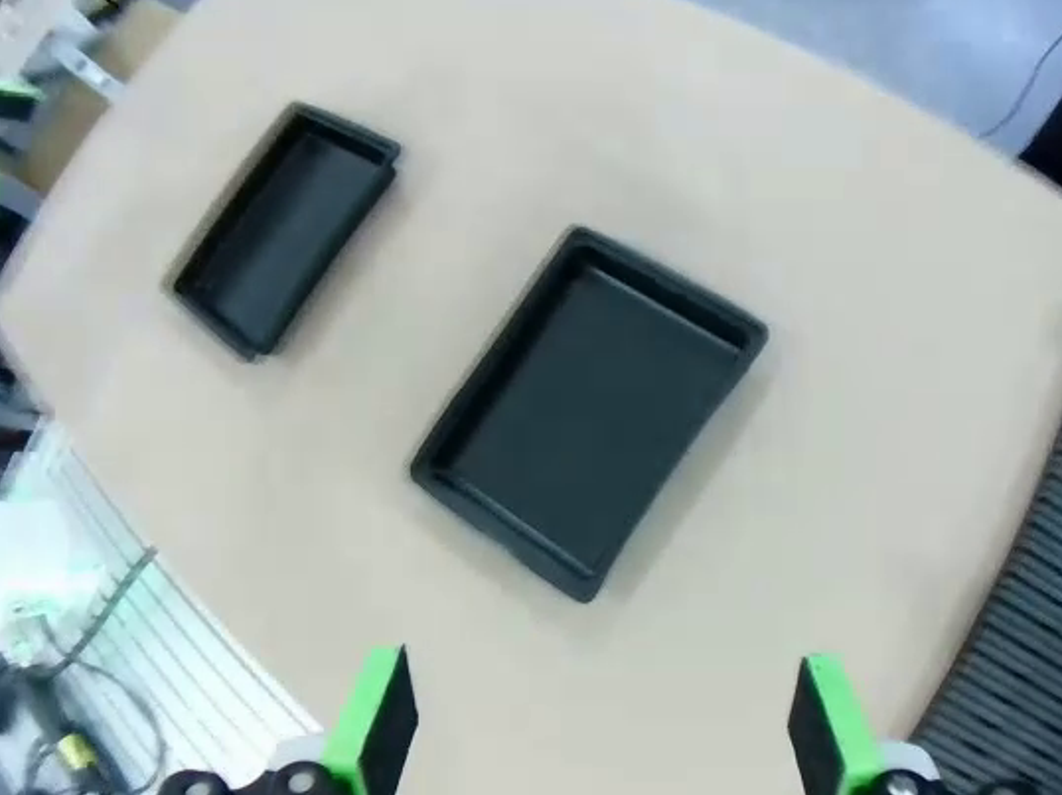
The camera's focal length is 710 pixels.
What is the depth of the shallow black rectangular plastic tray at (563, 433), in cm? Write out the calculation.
Physical size ≈ 18.7 cm
Opposite edges: (495, 539), (674, 273)
Size in the image = √((674 - 495)² + (539 - 273)²) = 321 px
Distance = focal length × physical size / size in the image = 710 × 18.7 / 321 = 41.4 cm
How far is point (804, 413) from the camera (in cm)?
40.8
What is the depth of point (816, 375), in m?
0.410
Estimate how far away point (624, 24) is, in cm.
47.6
